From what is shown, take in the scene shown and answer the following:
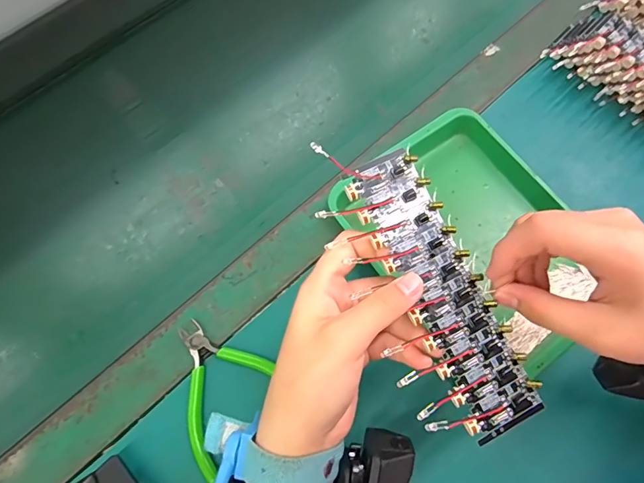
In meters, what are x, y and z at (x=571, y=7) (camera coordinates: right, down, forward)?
(0.271, -0.254, 0.449)

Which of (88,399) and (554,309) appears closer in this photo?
(554,309)

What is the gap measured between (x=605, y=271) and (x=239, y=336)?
269 millimetres

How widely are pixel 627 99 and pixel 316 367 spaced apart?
387 mm

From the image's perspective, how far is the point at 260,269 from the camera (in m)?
0.38

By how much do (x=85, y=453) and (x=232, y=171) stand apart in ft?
0.85

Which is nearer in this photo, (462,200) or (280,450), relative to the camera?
(280,450)

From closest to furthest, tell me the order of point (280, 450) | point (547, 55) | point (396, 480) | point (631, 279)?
point (631, 279)
point (280, 450)
point (396, 480)
point (547, 55)

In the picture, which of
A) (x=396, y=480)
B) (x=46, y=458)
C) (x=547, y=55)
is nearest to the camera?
(x=396, y=480)

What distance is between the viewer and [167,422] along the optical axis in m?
0.35

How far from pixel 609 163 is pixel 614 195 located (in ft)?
0.12

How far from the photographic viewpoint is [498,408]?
22.4 cm

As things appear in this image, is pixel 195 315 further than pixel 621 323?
Yes

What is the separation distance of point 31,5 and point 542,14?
0.58 m

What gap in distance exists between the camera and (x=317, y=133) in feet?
1.43

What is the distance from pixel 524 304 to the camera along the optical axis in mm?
223

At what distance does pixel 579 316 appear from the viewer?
0.20 m

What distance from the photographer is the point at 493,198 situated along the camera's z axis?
1.255ft

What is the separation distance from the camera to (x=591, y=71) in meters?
0.39

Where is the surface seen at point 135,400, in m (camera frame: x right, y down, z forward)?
(-0.144, 0.123, 0.353)

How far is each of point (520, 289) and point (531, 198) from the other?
0.587 ft

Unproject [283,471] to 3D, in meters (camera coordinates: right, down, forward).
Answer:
(-0.018, 0.110, 0.210)

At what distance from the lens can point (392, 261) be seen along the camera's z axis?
0.781 ft
